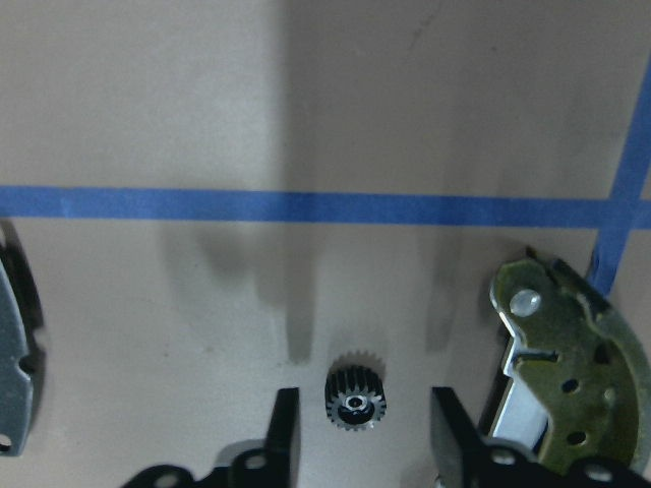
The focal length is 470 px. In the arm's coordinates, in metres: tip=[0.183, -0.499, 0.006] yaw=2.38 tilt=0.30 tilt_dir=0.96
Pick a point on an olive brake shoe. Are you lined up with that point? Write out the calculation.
Olive brake shoe: pixel (570, 356)
Where the gripper would land: (362, 400)
Gap right in the image ≈ 0.066 m
Gap up in the image ≈ 0.022 m
Image right, in the arm's axes = (cos(yaw), sin(yaw)) = (cos(2.38), sin(2.38)) = (-0.724, 0.690)
Image up, in the arm's axes = (-sin(yaw), cos(yaw)) = (-0.690, -0.724)
Move = gap right × image right + gap up × image up = 0.066 × (-0.724, 0.690) + 0.022 × (-0.690, -0.724) = (-0.063, 0.030) m
Target = tip + move = (0.183, -0.499) + (-0.063, 0.030) = (0.120, -0.469) m
Distance to move = √((-0.063)² + 0.030²) = 0.070 m
Lined up (within 0.02 m)? 0.070 ≥ 0.02, so no
